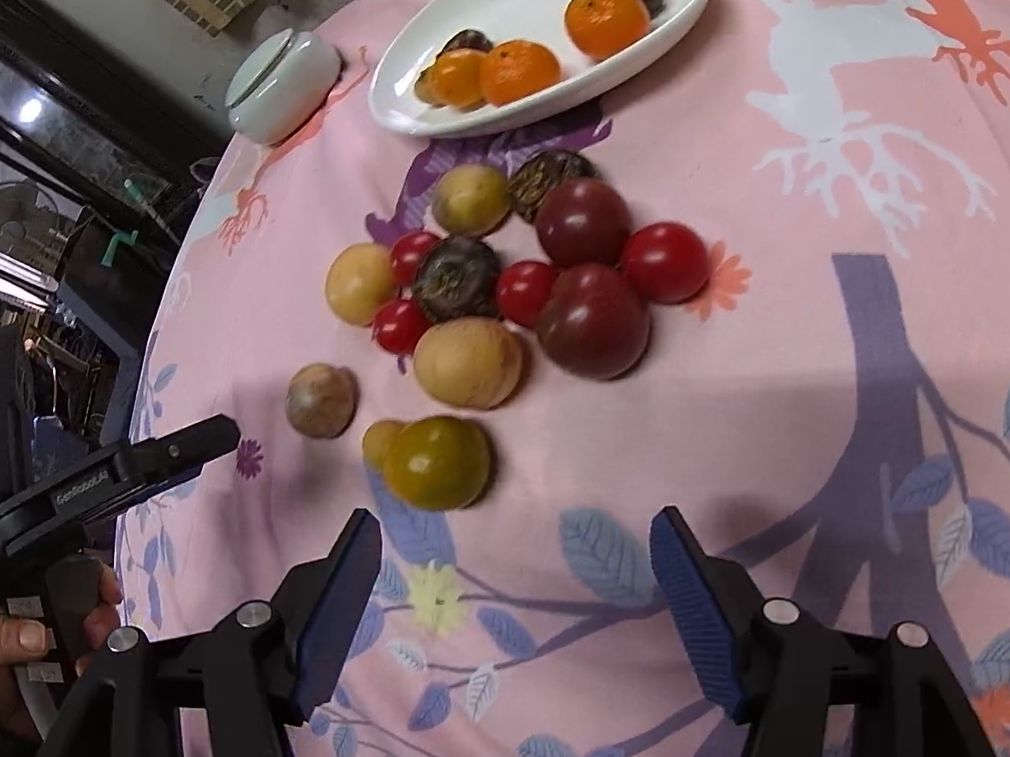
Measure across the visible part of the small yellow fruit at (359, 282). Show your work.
True size ≈ 4.3 cm
Endpoints: (334, 312), (388, 250)
Apparent size = √((388 − 334)² + (312 − 250)²) = 82 px
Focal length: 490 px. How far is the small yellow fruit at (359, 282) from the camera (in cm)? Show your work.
Depth = focal length × true size / apparent size = 490 × 4.3 / 82 = 25.7 cm
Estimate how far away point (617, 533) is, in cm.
16.5
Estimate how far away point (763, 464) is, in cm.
14.7
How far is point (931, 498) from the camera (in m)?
0.113
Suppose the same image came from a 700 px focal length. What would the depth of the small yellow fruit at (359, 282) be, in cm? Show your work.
Depth = focal length × true size / apparent size = 700 × 4.3 / 82 = 36.7 cm
